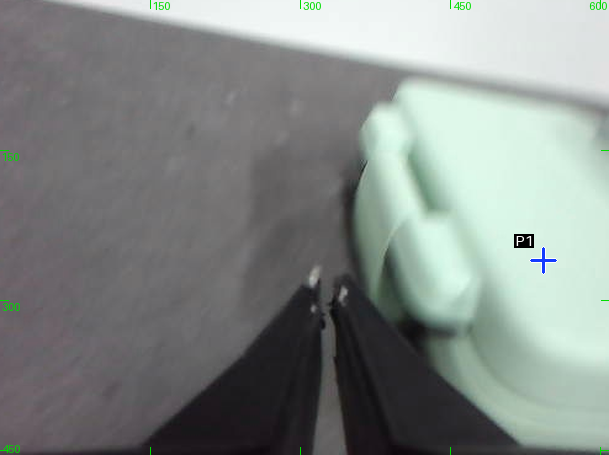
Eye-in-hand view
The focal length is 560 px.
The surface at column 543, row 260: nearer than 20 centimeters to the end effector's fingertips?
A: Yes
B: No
A: Yes
